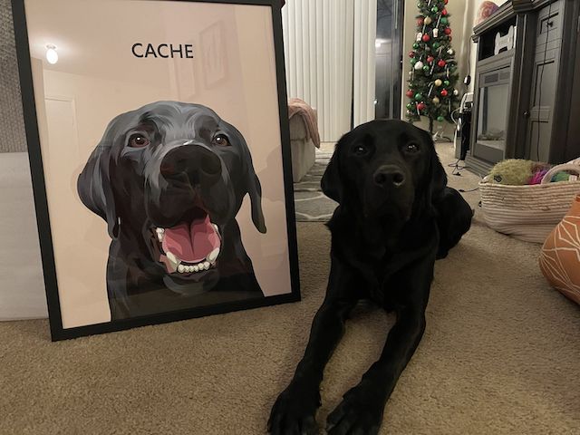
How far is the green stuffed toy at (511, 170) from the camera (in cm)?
198.5
